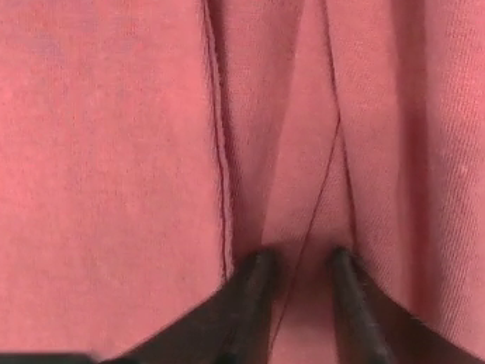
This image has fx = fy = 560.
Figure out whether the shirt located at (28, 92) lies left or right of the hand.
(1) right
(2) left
(2)
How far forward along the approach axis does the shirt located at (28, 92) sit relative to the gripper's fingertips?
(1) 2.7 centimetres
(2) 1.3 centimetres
(1)
